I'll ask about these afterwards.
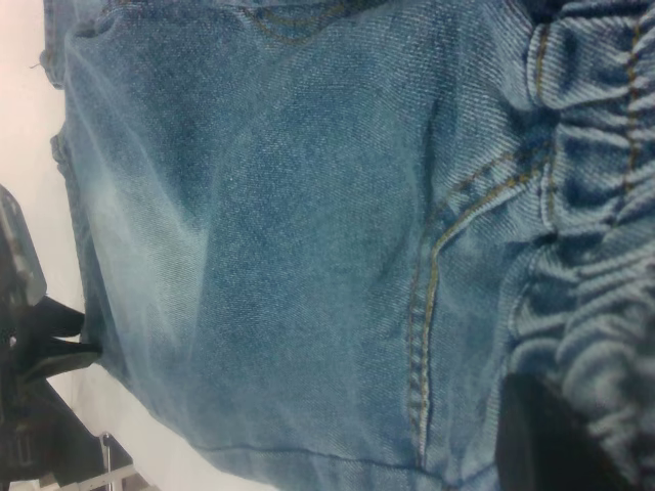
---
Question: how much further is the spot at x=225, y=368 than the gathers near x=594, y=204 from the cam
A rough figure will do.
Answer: 6in.

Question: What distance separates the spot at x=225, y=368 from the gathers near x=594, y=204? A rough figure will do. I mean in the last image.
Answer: 8in.

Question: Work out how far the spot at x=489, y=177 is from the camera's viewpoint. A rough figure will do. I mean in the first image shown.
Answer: 6in.

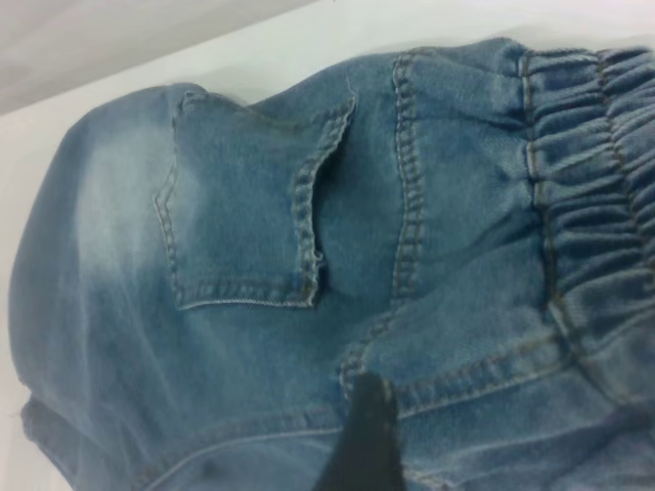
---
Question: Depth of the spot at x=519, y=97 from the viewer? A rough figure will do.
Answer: 9in.

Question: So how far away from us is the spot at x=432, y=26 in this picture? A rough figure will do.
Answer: 12in.

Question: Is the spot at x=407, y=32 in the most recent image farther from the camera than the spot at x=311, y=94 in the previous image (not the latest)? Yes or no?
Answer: Yes.

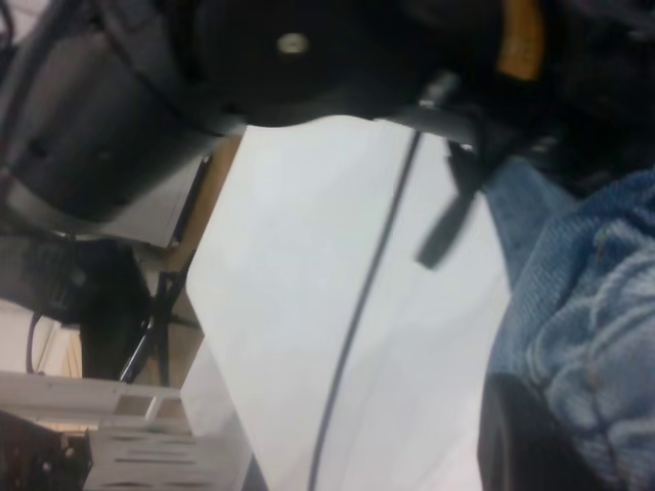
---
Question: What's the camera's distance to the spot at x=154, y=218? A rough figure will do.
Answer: 133in.

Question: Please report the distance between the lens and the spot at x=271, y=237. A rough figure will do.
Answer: 26in.

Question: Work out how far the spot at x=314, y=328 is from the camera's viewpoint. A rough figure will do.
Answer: 22in.

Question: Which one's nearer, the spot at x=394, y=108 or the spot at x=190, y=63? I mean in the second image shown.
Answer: The spot at x=394, y=108.

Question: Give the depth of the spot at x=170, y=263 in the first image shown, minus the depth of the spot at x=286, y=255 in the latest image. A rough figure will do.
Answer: -13in.

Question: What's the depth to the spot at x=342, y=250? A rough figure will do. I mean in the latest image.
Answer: 22in.

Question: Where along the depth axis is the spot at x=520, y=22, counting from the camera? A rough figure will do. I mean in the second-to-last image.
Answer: 10in.

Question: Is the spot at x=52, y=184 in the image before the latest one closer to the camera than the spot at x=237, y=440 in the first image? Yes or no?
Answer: No.

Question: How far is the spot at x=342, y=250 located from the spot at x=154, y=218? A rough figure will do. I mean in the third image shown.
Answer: 117in.

